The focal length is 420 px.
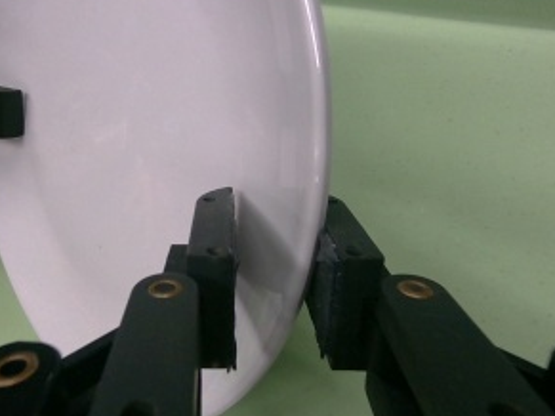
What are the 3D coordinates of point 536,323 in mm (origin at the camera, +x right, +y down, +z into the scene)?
(72, 32, 125)

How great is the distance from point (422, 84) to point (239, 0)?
112 mm

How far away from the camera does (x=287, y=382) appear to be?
0.138m

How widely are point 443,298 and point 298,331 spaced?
0.273 feet

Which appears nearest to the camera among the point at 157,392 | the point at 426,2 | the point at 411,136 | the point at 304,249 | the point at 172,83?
the point at 157,392

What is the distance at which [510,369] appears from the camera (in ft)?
0.180

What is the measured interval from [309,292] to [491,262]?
0.257 ft

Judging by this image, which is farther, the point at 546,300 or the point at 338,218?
the point at 546,300

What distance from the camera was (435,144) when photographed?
16.2 cm

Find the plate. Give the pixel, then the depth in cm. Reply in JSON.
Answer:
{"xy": [143, 123], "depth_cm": 13.7}

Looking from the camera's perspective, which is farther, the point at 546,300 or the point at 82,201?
the point at 82,201

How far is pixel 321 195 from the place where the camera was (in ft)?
0.252

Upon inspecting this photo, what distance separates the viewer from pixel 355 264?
73 millimetres

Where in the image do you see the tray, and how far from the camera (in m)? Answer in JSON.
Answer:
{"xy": [494, 134], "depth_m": 0.157}

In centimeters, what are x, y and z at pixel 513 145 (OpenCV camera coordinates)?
(8.1, -2.2, 15.2)

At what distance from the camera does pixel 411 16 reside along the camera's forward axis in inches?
7.73

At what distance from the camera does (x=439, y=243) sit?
0.473 ft

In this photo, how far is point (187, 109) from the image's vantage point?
0.115 metres

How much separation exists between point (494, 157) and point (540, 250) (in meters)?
0.036
